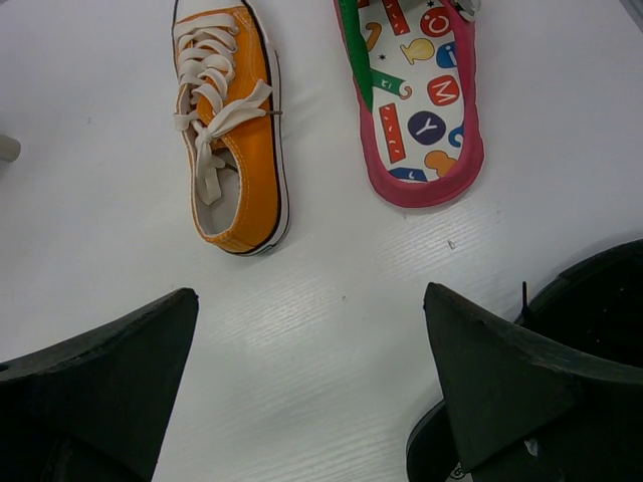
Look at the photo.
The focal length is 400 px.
Which one is more in the foreground, the orange sneaker at pixel <233, 132> or the black shoe at pixel <588, 332>?
Answer: It looks like the black shoe is nearer.
Where along the depth axis is pixel <227, 63>, counting from the camera, in cm?
Answer: The depth is 30.0 cm.
What depth would a depth sensor at the camera report for pixel <36, 195>, in cm?
Answer: Around 39.4 cm.
Work out how far the black shoe at pixel <588, 332> is from the orange sneaker at pixel <233, 132>. (Unit: cm)
Answer: Roughly 26.9 cm.
